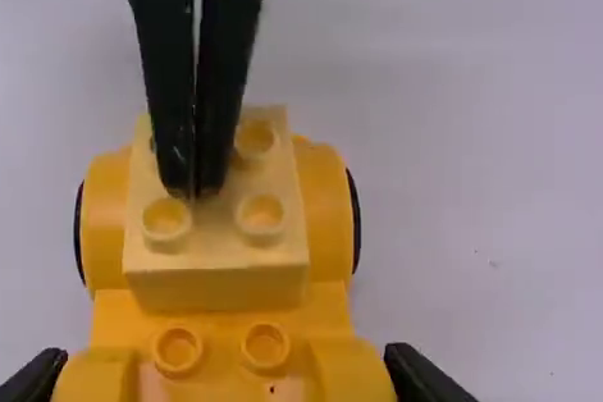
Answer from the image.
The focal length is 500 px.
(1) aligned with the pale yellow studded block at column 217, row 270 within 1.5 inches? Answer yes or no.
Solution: Yes
